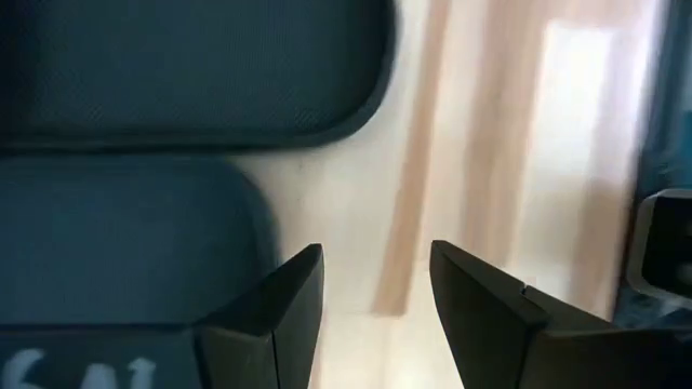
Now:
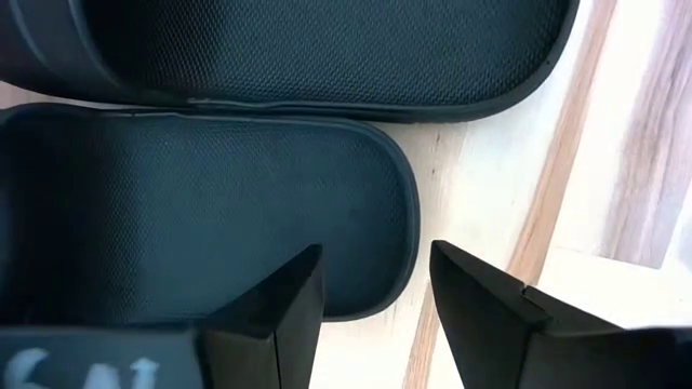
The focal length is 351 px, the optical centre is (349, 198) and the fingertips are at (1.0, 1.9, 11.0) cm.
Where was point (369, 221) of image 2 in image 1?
[228, 258]
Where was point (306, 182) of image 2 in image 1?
[158, 218]
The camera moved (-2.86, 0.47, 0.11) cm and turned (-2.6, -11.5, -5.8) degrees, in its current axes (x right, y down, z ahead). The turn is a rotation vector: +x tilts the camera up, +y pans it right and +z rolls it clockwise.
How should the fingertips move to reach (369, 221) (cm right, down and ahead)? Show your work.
Same point in image 1: (228, 258)
Lens distortion: small
Corrected for the turn = (228, 258) rotated by (2.6, 11.5, 5.8) degrees = (299, 231)
Disparity in x = 299 - 369 = -70 px
Pixels from centre = 299 - 349 = -50 px
Depth = (focal length × move right - pixels from centre × move ahead) / disparity = (351 × (-2.86) - (-50) × 0.11) / (-70) = (-1003.86 - (-5.5)) / (-70) = -998.36 / (-70) = 14.3 cm
Right of the camera = (x - centre x) × depth / focal length = (369 - 349) × 14.3 / 351 = 0.8 cm
Down from the camera = (y - centre y) × depth / focal length = (221 - 198) × 14.3 / 351 = 0.9 cm
Offset = (right, down, depth) - fingertips = (0.8, 0.9, 14.3) - (1.0, 1.9, 11.0) = (-0.2, -1.0, 3.3) cm
If I closed now, would that point be between the fingertips? no
